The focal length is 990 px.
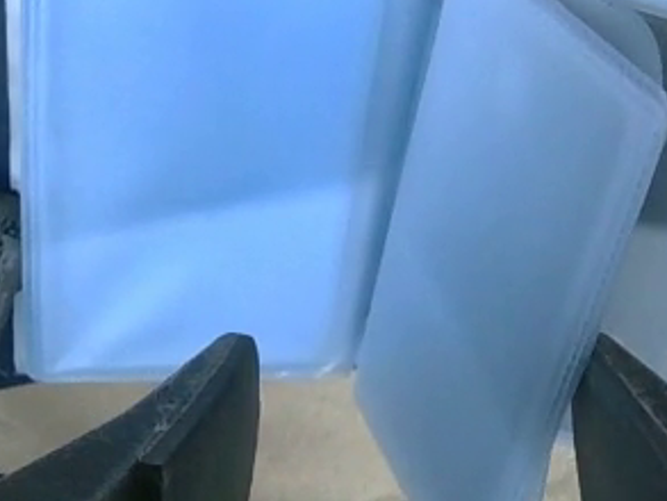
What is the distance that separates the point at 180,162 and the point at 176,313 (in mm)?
32

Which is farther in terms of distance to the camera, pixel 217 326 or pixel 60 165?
pixel 217 326

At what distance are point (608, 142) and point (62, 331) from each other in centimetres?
10.9

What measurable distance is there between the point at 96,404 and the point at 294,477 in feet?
0.166

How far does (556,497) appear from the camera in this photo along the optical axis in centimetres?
22.1

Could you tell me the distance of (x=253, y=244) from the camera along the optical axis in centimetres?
18.4

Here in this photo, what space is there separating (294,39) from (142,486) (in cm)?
9.0

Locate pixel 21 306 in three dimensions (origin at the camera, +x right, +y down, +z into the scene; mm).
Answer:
(-55, 10, 183)

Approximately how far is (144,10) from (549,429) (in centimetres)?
8.9

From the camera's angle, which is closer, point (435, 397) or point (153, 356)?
point (435, 397)

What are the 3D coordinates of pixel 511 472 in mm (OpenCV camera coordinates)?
(27, 33, 146)

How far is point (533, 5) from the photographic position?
136 mm

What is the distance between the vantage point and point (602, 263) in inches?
4.95

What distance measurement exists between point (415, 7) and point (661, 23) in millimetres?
39

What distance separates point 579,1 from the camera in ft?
0.480

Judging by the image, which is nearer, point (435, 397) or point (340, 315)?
point (435, 397)

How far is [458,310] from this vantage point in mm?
158

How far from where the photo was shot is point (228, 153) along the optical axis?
0.566ft

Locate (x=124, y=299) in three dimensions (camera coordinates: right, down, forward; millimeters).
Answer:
(-38, 9, 184)

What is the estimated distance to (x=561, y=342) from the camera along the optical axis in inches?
5.25

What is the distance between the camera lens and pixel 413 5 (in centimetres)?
16.0

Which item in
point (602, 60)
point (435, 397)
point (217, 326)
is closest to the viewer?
point (602, 60)

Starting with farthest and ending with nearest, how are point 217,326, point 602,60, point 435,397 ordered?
point 217,326, point 435,397, point 602,60
